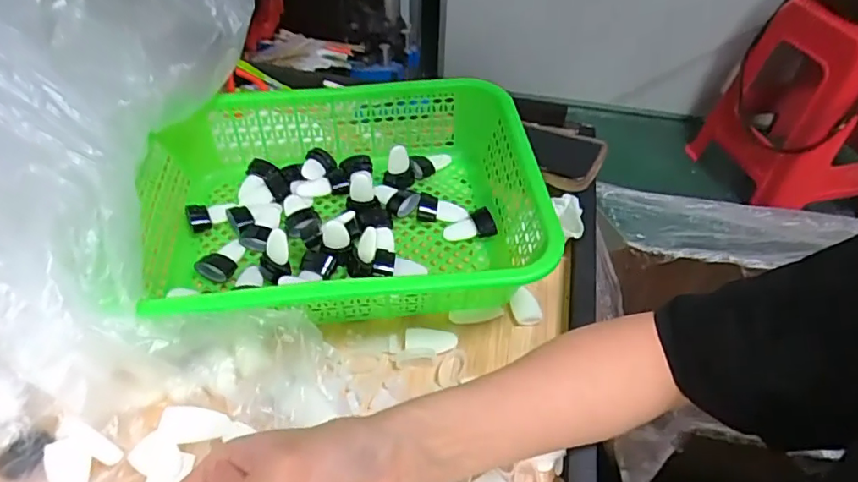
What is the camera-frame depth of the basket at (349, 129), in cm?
49.1
